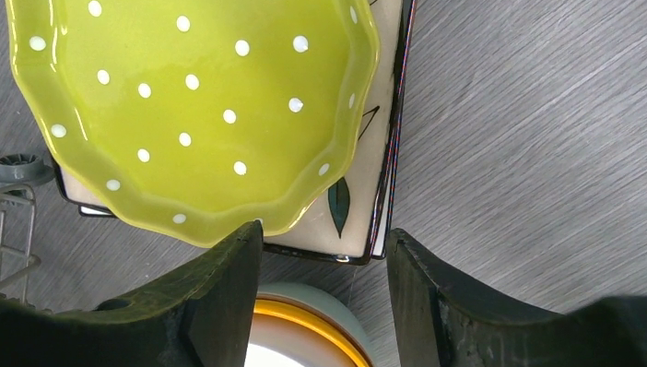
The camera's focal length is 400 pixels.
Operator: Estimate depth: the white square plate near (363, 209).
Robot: 214 mm.
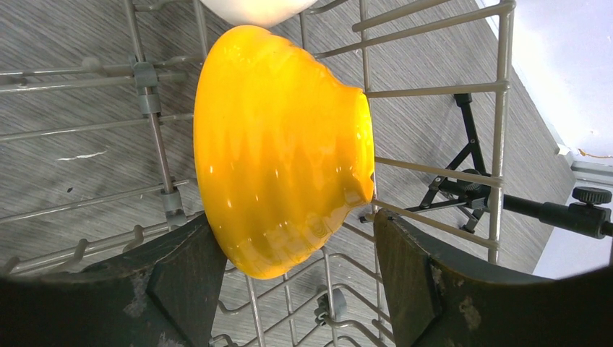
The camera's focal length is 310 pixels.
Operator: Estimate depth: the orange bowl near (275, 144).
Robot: 102 mm.
